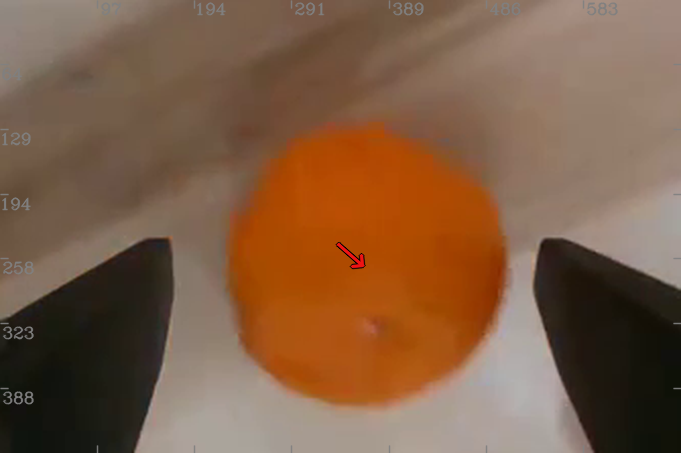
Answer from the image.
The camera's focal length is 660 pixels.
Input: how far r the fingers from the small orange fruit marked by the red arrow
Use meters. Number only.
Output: 0.020
